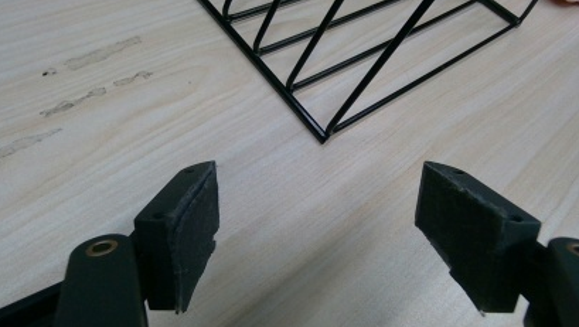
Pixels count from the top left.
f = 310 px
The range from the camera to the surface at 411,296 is 12 cm.
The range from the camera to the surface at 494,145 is 17 cm.
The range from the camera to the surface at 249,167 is 14 cm.
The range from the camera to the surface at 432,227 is 9 cm.
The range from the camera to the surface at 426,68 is 19 cm.
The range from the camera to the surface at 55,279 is 11 cm.
